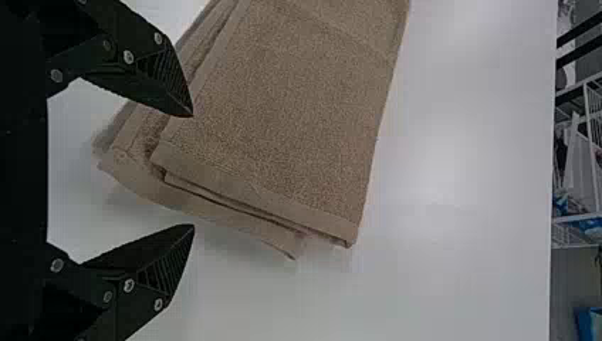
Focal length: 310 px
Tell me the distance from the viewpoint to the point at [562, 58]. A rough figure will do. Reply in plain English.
From the viewpoint of this photo, the point at [562, 58] is 79 in away.
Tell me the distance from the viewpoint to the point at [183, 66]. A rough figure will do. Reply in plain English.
From the viewpoint of this photo, the point at [183, 66] is 9 in away.
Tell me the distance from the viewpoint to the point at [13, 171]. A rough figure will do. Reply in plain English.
From the viewpoint of this photo, the point at [13, 171] is 3 in away.
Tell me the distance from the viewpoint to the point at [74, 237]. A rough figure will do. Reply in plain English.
From the viewpoint of this photo, the point at [74, 237] is 8 in away.
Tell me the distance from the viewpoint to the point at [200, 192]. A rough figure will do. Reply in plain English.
From the viewpoint of this photo, the point at [200, 192] is 8 in away.
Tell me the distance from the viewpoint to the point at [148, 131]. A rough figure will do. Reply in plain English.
From the viewpoint of this photo, the point at [148, 131] is 8 in away.
